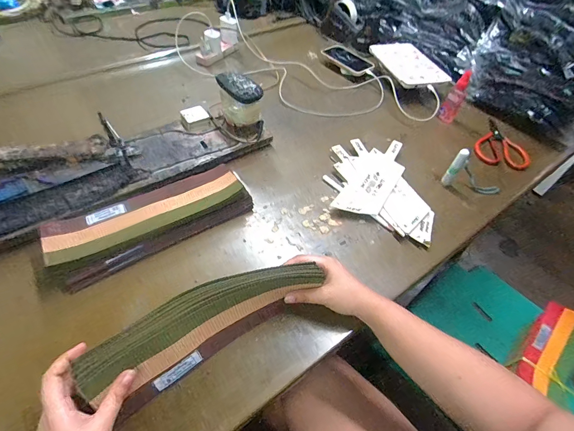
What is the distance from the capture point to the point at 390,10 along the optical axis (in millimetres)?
992

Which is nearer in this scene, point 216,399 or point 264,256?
point 216,399

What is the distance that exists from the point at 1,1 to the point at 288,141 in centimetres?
126.1

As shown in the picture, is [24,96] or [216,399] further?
[24,96]

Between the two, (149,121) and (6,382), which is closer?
(6,382)

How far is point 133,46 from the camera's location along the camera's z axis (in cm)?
95.9

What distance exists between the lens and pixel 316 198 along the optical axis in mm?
595

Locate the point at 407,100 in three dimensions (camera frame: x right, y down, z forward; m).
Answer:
(0.306, -0.292, 0.806)

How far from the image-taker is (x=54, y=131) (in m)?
0.73

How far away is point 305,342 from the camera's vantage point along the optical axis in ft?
1.40

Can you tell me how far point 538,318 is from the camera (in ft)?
2.36

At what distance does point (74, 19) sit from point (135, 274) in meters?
1.07

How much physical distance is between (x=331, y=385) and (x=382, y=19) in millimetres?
1074

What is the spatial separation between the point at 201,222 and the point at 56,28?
0.98 m

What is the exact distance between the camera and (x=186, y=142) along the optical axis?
63.4 cm

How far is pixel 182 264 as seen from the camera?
49.0 centimetres

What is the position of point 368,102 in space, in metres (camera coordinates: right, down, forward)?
(0.212, -0.294, 0.824)

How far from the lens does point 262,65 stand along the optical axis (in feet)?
3.05

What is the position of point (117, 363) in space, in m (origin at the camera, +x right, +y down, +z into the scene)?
(-0.182, 0.159, 0.341)

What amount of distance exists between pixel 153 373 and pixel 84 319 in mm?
149

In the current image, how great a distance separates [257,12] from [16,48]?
2.498 feet

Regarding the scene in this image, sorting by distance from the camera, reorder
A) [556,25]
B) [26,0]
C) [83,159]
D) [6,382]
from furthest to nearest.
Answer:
[26,0] > [556,25] > [83,159] > [6,382]

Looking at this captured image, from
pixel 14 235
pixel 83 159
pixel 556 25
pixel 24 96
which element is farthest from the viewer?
pixel 24 96
